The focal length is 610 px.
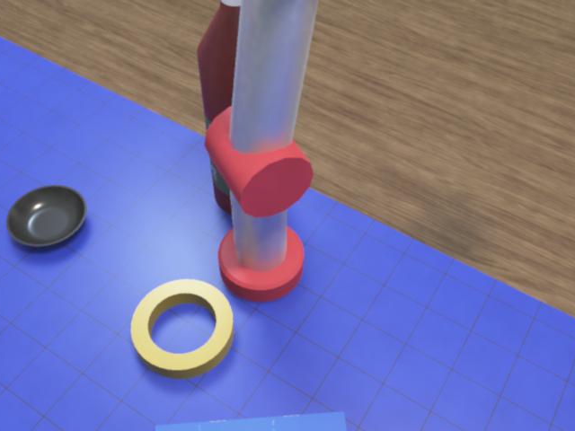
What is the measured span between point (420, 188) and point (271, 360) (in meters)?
1.343

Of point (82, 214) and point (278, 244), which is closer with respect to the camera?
point (278, 244)

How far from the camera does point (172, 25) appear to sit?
2433mm

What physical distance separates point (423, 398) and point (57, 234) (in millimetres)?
487

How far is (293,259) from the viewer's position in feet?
2.365

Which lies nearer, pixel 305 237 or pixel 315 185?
pixel 305 237

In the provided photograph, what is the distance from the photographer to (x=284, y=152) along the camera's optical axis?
0.557 metres

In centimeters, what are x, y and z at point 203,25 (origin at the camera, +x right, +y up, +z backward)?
(-33.6, 76.0, -243.6)

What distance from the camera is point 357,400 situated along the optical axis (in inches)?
25.65

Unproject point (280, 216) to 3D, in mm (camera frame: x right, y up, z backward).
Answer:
(-7, -1, -645)

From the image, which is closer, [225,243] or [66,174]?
[225,243]

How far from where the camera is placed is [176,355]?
655 millimetres

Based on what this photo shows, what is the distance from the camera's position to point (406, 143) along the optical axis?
80.53 inches

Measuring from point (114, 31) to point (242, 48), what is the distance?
210.1cm

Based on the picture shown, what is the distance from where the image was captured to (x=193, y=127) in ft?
6.816

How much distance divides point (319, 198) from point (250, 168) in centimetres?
28.3

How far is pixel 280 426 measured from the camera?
620 millimetres
